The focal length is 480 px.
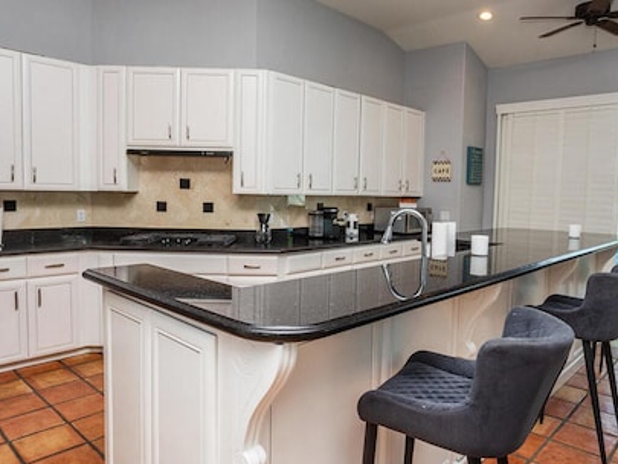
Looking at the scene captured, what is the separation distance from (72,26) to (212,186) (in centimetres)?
167

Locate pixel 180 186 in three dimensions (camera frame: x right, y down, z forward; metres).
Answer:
(-1.12, -0.40, 4.29)

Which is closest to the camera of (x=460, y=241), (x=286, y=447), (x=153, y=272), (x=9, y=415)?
(x=286, y=447)

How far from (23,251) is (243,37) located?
2.32 meters

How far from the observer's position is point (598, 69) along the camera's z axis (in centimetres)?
469

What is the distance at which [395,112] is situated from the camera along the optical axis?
5.05 m

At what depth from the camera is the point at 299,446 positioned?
141 centimetres

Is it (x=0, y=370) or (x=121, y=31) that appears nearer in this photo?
(x=0, y=370)

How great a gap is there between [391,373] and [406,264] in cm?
46

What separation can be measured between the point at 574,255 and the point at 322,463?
173cm

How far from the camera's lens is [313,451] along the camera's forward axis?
146cm

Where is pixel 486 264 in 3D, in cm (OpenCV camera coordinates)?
(77, 14, 203)

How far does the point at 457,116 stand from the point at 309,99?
72.4 inches

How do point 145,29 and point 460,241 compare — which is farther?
point 145,29

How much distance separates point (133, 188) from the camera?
4.13 m

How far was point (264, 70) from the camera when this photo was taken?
3915 mm

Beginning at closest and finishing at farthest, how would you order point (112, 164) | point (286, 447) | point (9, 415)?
point (286, 447) < point (9, 415) < point (112, 164)

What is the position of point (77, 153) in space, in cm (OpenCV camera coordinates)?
(-181, -62, 389)

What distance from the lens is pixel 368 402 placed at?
4.53ft

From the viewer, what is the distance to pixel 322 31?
15.0 ft

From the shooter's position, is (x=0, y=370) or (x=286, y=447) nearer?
(x=286, y=447)

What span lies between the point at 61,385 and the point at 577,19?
4876 millimetres

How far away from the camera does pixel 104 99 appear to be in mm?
3927
